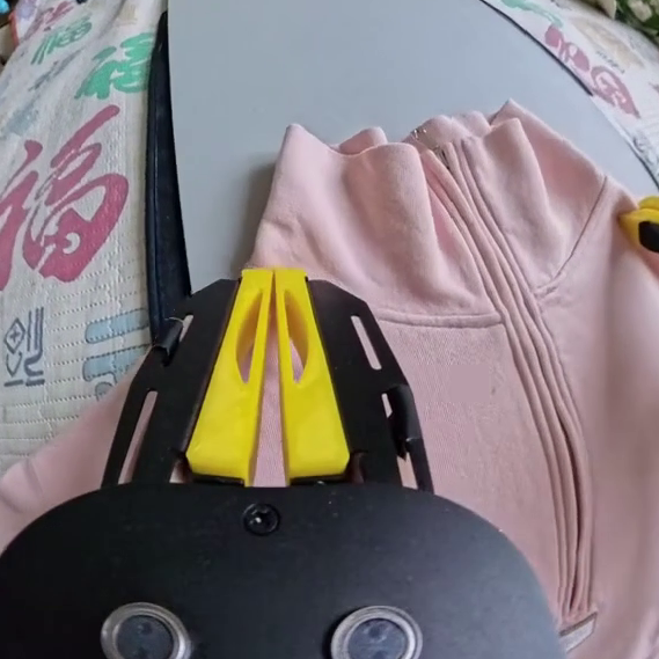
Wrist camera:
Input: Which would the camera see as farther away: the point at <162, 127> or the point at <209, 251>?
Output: point at <162, 127>
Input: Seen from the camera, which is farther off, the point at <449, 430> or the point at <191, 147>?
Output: point at <191, 147>
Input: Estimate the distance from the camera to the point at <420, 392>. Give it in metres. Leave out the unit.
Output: 0.204
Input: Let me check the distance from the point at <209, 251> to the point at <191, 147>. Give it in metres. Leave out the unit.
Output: 0.120
